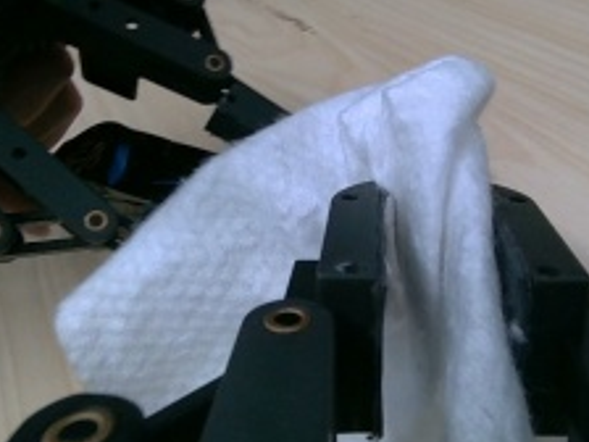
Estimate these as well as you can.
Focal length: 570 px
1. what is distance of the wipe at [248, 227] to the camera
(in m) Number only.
0.117
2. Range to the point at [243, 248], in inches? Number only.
4.6
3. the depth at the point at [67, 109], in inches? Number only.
8.2
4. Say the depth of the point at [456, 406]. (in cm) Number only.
7.4
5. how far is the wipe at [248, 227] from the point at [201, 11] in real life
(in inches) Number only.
3.2
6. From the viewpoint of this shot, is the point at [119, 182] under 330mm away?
Yes.
